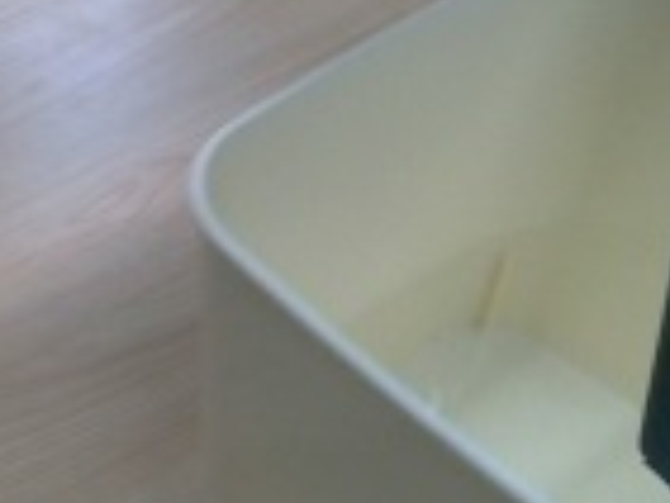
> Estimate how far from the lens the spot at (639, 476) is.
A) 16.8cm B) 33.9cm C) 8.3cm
B)
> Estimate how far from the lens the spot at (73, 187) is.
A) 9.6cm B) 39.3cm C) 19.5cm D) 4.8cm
B)
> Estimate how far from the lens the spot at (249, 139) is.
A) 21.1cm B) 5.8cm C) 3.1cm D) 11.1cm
A)
